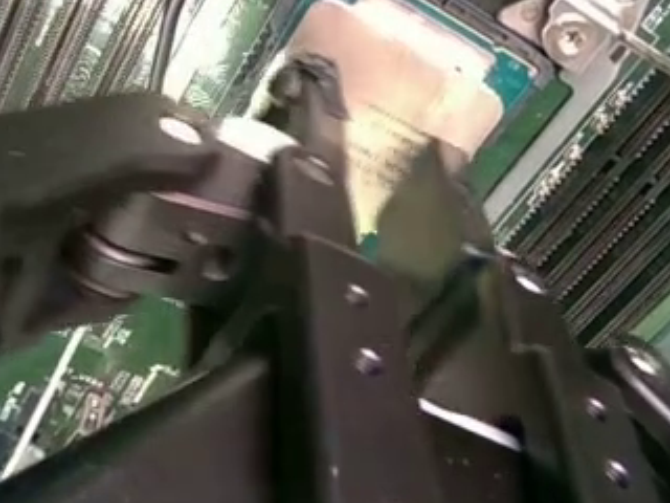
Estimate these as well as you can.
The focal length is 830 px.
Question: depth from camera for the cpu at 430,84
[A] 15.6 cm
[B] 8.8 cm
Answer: A

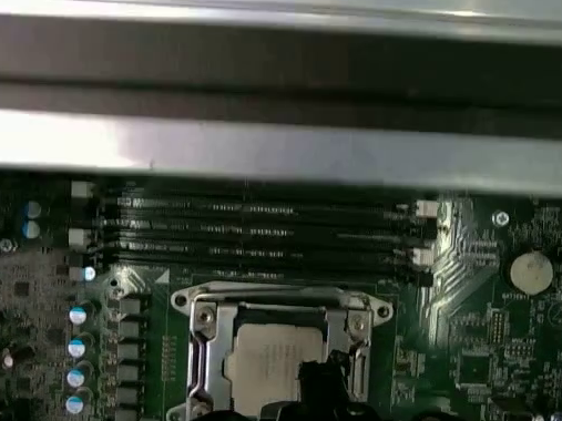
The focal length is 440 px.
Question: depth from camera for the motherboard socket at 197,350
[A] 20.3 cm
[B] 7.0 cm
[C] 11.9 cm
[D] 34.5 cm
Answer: A

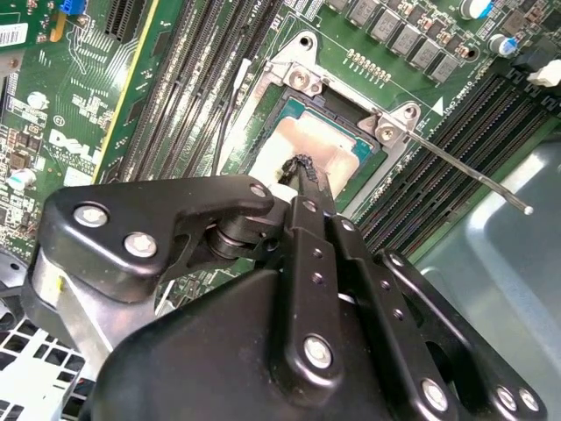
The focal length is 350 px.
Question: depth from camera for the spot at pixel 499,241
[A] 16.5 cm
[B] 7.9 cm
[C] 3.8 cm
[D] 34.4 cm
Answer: A

